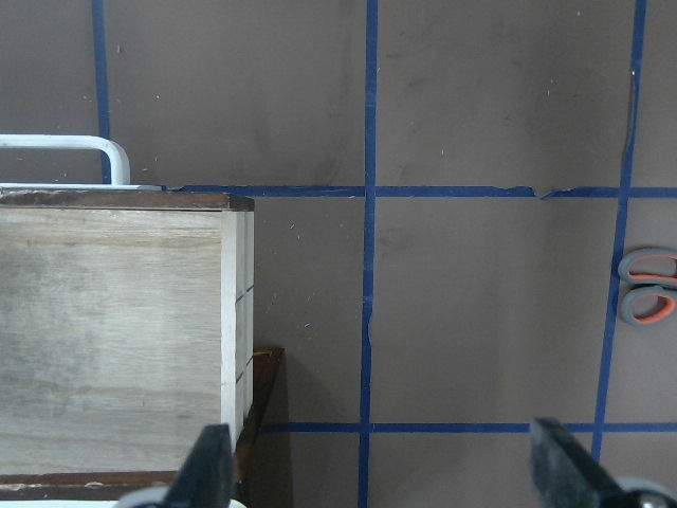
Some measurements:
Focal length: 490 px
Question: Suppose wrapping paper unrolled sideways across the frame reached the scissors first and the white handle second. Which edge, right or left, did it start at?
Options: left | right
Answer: right

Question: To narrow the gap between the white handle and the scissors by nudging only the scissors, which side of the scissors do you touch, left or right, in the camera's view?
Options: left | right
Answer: right

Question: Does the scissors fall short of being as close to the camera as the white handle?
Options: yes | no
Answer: yes

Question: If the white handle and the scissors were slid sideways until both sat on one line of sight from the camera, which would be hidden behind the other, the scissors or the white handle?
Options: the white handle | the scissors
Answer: the scissors

